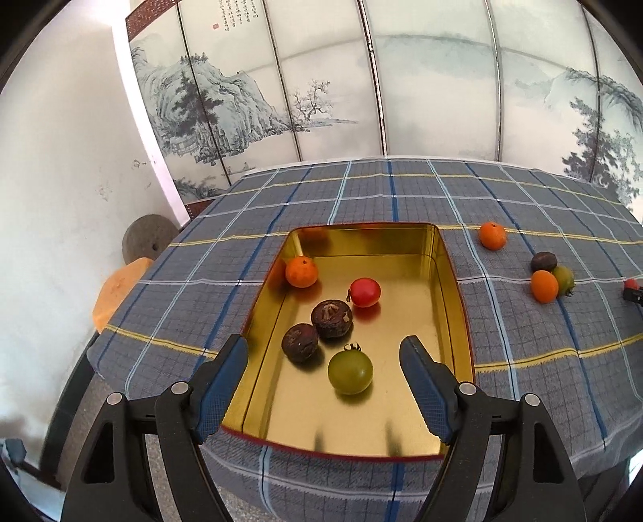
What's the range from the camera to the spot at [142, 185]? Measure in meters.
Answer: roughly 1.278 m
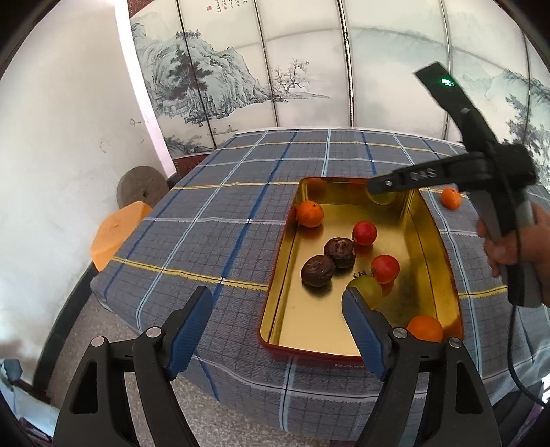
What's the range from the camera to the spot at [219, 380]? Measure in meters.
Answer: roughly 0.181 m
